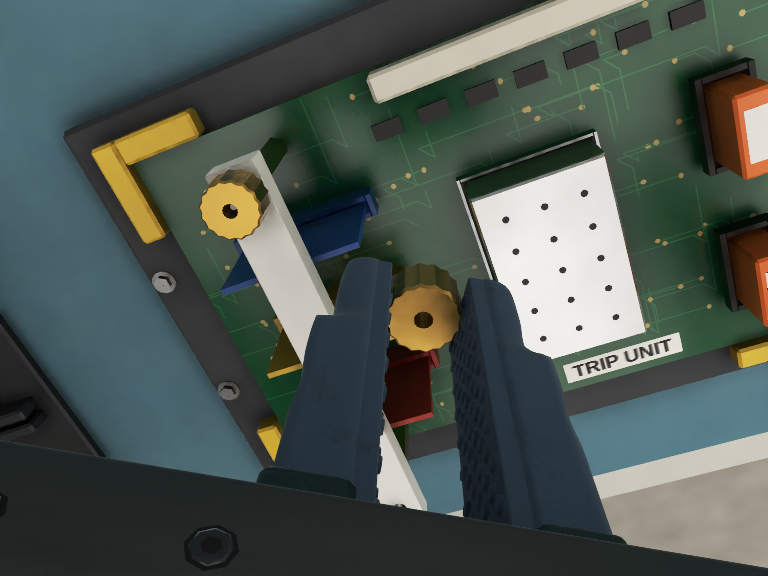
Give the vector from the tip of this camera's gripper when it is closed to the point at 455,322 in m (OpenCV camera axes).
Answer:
(0.007, 0.004, -0.009)

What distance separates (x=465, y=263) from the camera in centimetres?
25.9

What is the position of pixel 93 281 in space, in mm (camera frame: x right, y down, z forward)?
(-131, -3, 287)

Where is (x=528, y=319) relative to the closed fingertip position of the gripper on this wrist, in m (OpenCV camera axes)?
(0.046, 0.008, 0.090)

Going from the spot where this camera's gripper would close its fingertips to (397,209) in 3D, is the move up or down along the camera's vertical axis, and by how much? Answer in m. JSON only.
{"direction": "up", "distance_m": 0.035}

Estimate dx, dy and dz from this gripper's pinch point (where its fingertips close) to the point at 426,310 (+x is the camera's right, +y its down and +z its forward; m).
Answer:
(0.000, 0.001, -0.010)

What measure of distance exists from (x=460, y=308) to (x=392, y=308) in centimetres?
1.6

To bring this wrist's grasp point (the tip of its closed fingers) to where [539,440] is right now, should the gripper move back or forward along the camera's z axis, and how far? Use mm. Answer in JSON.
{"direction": "back", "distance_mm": 54}

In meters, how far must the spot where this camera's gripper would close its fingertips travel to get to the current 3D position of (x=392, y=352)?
0.12

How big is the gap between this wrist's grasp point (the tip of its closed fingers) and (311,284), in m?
0.06

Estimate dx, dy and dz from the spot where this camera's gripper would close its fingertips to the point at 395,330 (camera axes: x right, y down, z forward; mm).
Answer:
(-6, 6, -7)

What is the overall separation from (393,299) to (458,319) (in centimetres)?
1.5

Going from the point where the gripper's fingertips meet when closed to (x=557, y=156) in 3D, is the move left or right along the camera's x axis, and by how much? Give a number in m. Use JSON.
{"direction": "right", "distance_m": 0.053}

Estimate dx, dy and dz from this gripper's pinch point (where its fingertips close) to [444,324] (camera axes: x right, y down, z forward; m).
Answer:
(0.005, 0.004, -0.008)

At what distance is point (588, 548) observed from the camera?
65mm

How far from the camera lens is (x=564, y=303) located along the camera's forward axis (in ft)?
0.78

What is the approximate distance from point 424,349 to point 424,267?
0.063 ft

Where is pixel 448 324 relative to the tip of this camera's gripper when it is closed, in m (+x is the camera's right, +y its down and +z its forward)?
(0.006, 0.004, -0.008)

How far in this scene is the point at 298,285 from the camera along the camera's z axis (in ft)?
0.66

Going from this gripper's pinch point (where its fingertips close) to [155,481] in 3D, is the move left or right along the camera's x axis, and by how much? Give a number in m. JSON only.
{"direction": "left", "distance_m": 0.031}
